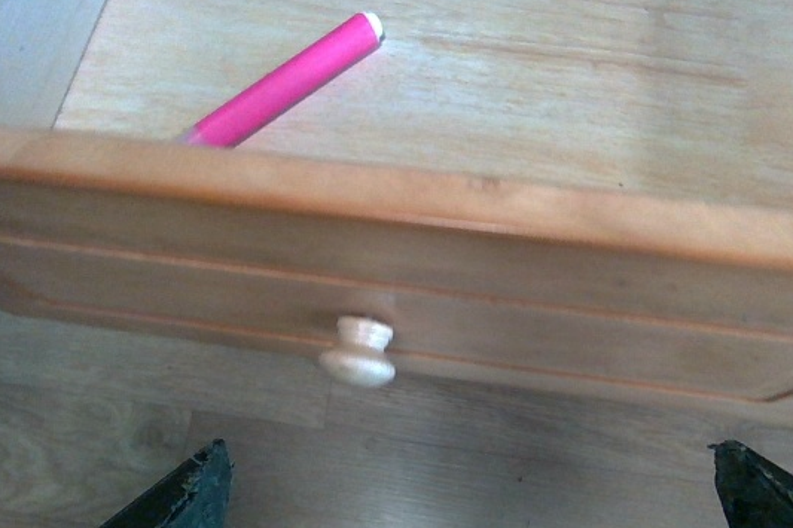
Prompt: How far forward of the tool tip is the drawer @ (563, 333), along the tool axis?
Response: approximately 7.6 centimetres

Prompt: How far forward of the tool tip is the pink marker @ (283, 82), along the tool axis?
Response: approximately 20.3 centimetres

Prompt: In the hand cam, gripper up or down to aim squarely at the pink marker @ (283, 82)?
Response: up

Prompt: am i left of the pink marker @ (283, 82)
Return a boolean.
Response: false

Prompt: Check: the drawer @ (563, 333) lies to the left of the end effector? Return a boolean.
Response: false

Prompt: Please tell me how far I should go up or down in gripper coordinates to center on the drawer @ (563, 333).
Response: down 2.2 centimetres

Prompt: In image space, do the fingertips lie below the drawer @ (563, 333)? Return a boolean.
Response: true

